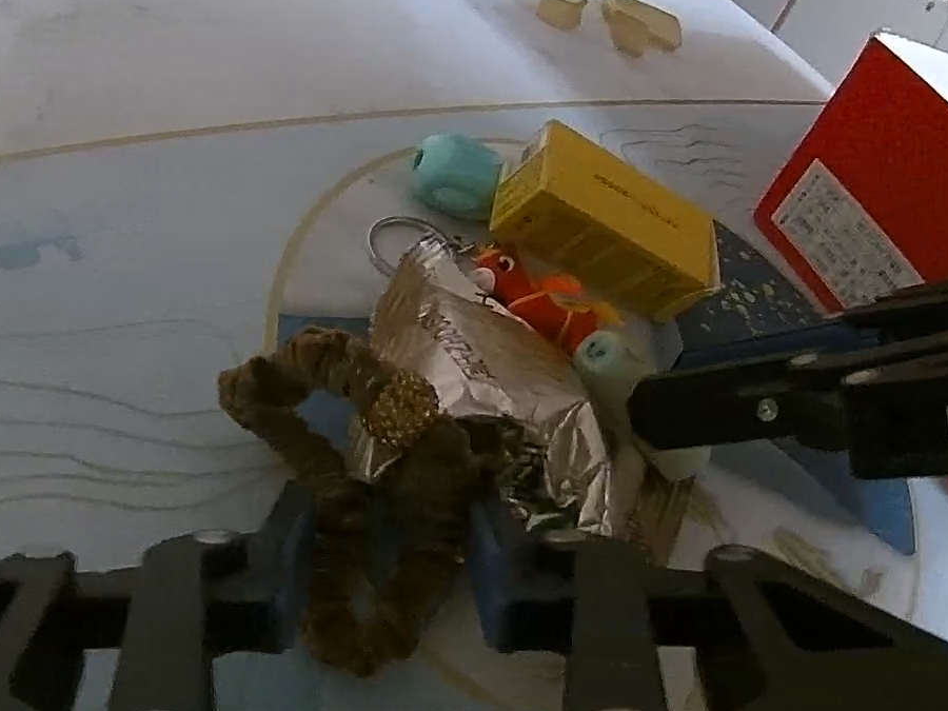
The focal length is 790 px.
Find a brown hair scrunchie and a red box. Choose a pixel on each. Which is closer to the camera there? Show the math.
Brown hair scrunchie: at (440, 472), depth ~ 14.1 cm
Red box: at (903, 186), depth ~ 27.6 cm
Comparison: 14.1 < 27.6
Closer to the camera: brown hair scrunchie
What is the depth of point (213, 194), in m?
0.246
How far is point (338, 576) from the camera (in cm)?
14.3
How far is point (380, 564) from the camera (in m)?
0.145
